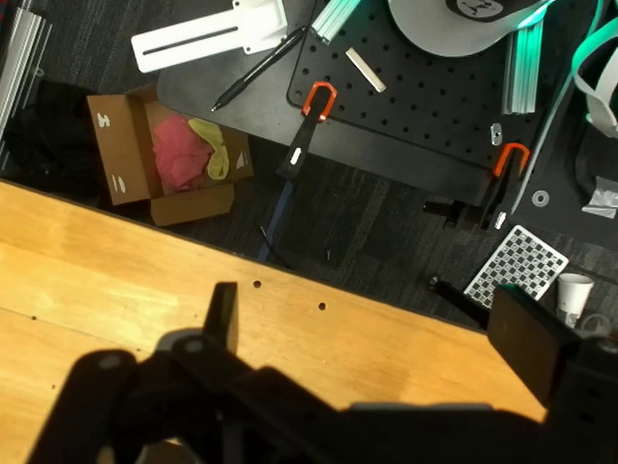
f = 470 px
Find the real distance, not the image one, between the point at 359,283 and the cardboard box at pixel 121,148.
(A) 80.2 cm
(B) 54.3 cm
(A)

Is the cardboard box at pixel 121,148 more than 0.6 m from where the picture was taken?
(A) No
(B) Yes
(B)

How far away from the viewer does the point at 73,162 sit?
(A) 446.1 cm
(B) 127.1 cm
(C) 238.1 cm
(B)

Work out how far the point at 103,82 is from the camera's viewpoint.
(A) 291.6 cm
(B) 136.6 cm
(B)

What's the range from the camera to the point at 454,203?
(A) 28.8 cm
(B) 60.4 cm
(B)

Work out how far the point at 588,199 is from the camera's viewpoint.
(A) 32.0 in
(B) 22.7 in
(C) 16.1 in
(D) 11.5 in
(B)

